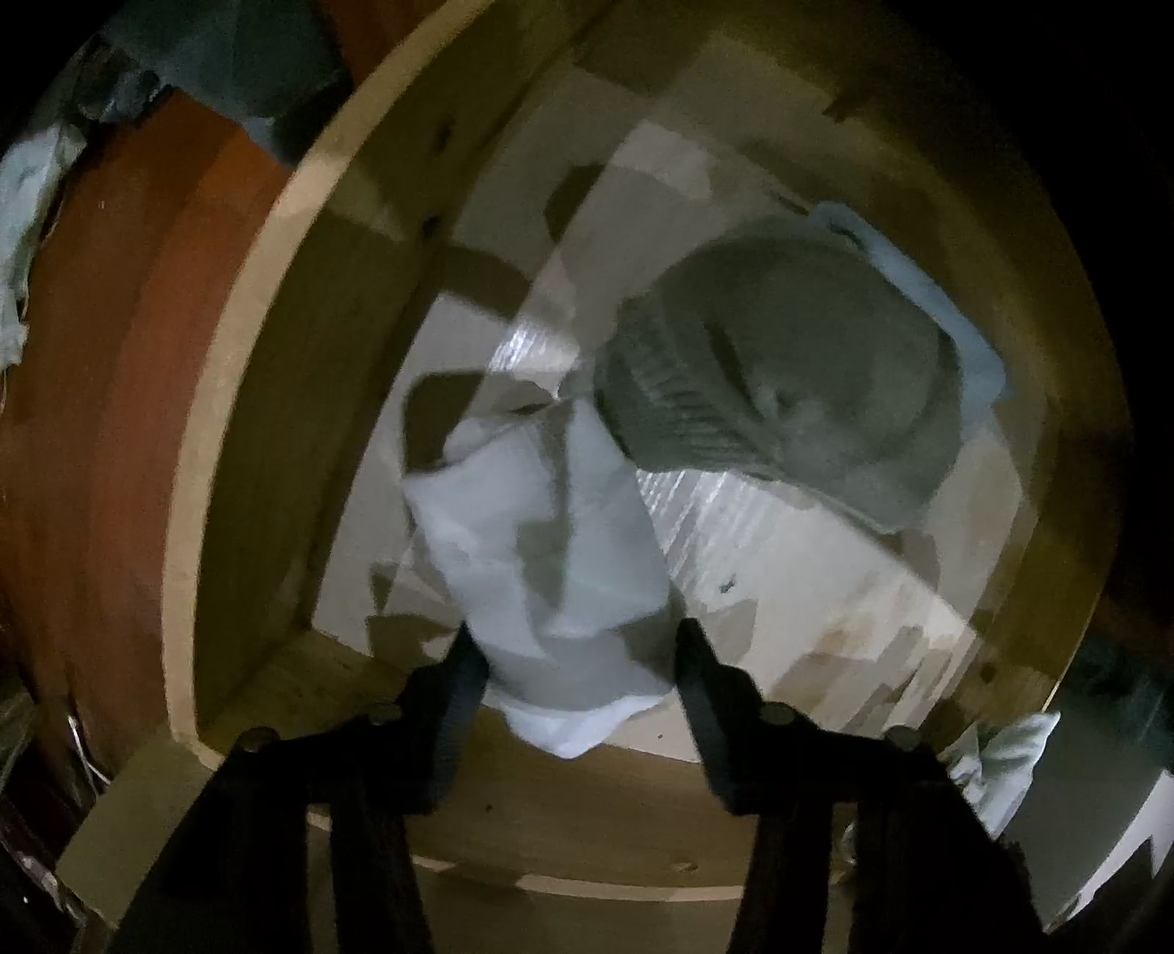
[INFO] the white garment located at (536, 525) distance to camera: 9.7 centimetres.
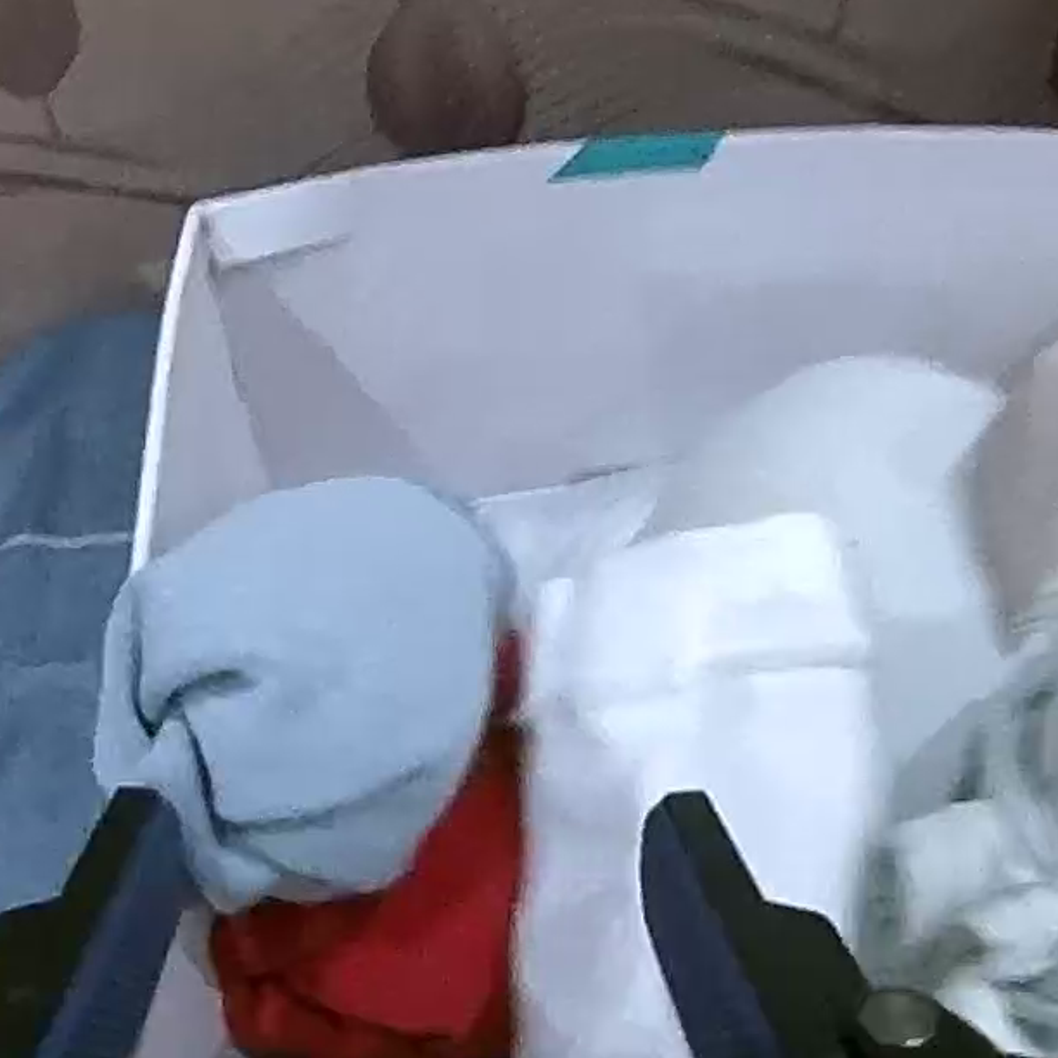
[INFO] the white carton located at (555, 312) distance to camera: 26.8 centimetres.
